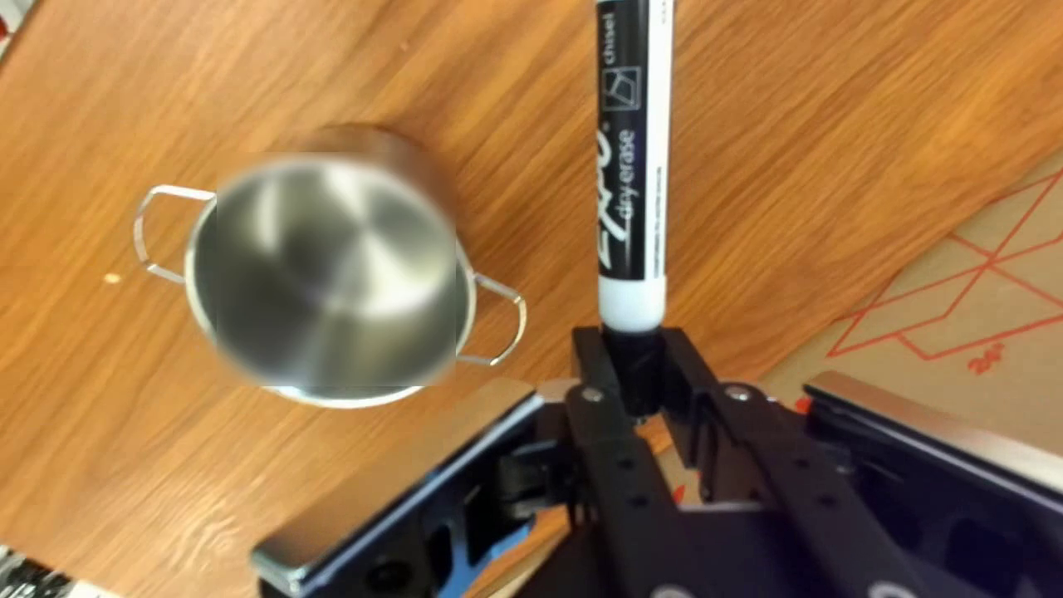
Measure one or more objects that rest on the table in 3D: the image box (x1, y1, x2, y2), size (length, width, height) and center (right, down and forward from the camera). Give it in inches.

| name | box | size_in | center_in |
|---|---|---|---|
| silver metal pot | [134, 154, 527, 408] | [4.2, 3.9, 2.8] | [-2.7, -0.8, 9.5] |

